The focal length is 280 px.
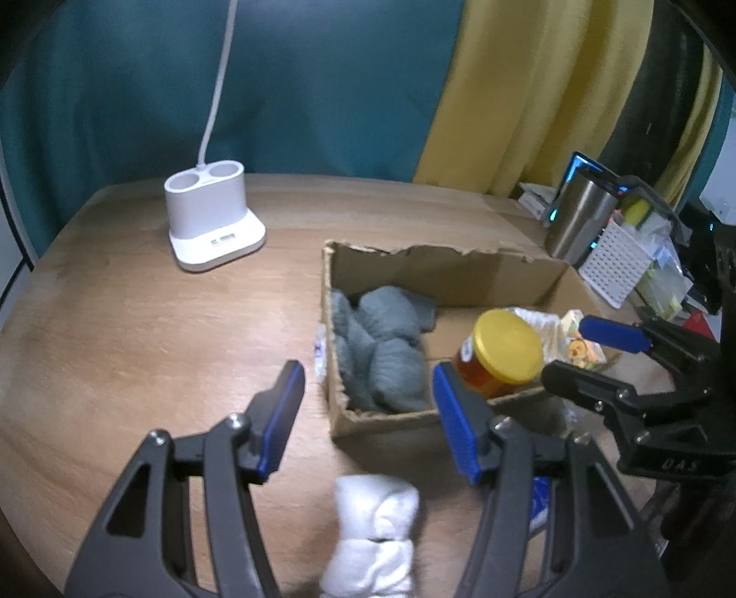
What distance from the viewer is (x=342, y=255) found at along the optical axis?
0.20m

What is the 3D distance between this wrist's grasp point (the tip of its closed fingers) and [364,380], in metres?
0.04

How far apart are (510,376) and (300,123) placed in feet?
1.36

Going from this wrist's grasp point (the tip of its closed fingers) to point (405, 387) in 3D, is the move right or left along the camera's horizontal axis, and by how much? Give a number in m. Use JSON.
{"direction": "right", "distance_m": 0.023}

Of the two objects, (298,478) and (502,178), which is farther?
(502,178)

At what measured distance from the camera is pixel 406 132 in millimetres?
398

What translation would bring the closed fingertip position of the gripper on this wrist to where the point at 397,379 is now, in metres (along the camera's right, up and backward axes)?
(0.018, -0.014, -0.032)

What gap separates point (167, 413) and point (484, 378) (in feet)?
0.72

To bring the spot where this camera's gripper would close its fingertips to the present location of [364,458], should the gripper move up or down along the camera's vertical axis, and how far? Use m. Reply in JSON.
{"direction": "down", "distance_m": 0.071}

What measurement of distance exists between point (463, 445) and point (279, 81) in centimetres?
43.9

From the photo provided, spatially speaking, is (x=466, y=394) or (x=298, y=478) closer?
(x=466, y=394)

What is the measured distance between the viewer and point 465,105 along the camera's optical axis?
1.165 feet

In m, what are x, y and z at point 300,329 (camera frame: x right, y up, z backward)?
(-0.055, -0.026, -0.227)

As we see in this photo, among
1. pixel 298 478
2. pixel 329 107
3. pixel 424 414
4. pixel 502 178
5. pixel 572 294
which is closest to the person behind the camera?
pixel 424 414

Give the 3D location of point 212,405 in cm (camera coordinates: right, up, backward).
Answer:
(-10.8, -7.6, -16.7)

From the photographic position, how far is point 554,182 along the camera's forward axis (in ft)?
1.65

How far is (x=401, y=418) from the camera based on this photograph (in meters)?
0.12

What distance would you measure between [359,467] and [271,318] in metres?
0.14

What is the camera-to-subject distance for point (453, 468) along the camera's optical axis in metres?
0.17

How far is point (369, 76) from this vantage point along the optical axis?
1.026 feet

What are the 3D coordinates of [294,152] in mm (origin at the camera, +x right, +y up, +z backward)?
(-115, 231, -397)

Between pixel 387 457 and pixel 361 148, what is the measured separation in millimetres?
426

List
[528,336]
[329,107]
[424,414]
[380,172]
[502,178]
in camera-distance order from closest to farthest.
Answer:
[424,414] < [528,336] < [329,107] < [380,172] < [502,178]

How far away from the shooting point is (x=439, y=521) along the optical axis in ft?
0.45

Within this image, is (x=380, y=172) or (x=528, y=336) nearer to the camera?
(x=528, y=336)

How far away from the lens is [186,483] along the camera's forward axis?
2.38 inches

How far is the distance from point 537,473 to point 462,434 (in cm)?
2.9
